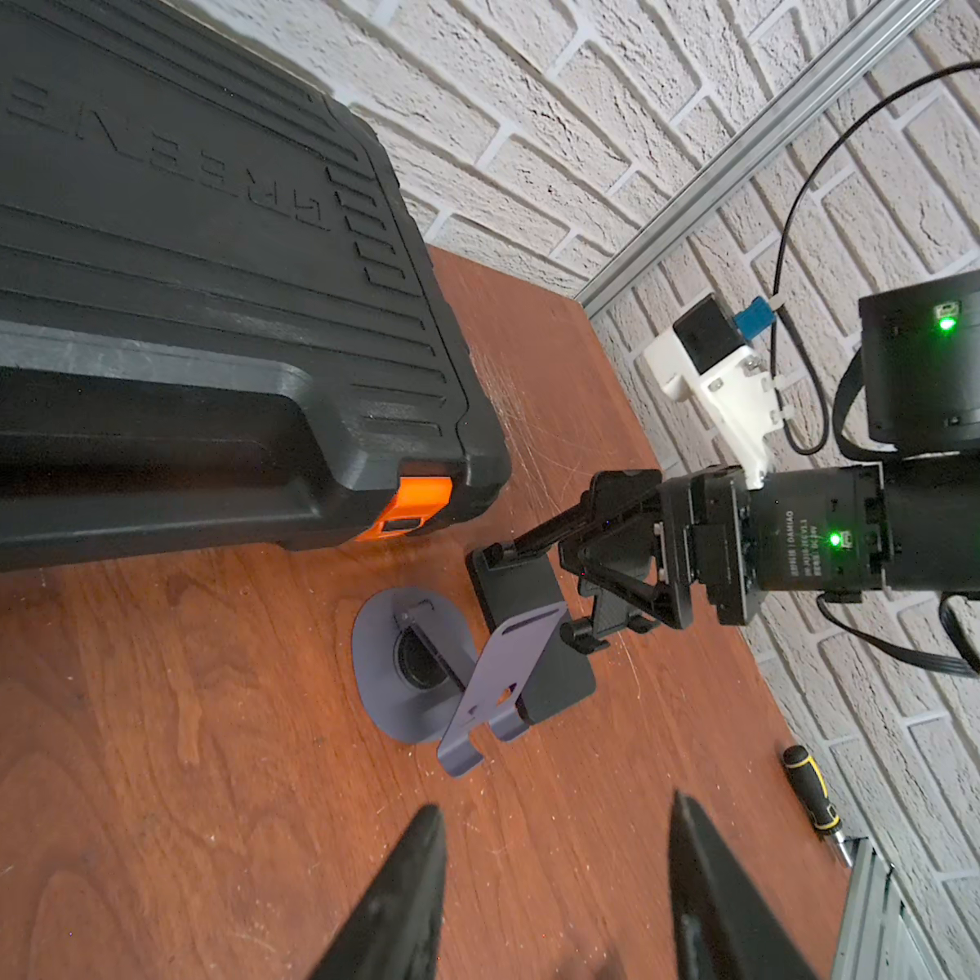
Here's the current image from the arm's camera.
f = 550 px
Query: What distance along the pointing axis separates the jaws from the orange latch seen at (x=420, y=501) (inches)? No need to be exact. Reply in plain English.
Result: The forward distance from the fingertips along the gripper's axis to the orange latch seen at (x=420, y=501) is 8 inches.
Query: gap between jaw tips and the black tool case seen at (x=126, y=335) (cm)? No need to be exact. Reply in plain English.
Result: The distance from the fingertips to the black tool case seen at (x=126, y=335) is 21 centimetres.
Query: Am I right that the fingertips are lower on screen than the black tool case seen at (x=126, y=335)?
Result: Yes.
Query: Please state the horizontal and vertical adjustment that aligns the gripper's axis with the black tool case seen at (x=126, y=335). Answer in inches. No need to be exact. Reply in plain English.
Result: To center the black tool case seen at (x=126, y=335) on the tool axis, the gripper moves 6 inches left and 2 inches up.
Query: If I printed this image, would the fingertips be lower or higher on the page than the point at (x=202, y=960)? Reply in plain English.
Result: The fingertips are higher in the image.
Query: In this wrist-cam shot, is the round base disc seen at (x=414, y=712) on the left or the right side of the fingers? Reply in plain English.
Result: From the hand's current position, the round base disc seen at (x=414, y=712) is to the left.
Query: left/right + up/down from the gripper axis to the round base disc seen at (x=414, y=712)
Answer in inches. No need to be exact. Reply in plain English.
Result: To center the round base disc seen at (x=414, y=712) on the tool axis, the gripper moves 3 inches left and 5 inches down.
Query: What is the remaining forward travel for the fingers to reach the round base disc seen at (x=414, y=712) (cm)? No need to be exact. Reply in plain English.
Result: The gripper's remaining advance to be level with the round base disc seen at (x=414, y=712) is 15 centimetres.
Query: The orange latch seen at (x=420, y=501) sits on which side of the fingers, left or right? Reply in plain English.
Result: The orange latch seen at (x=420, y=501) is positioned to the gripper's left.
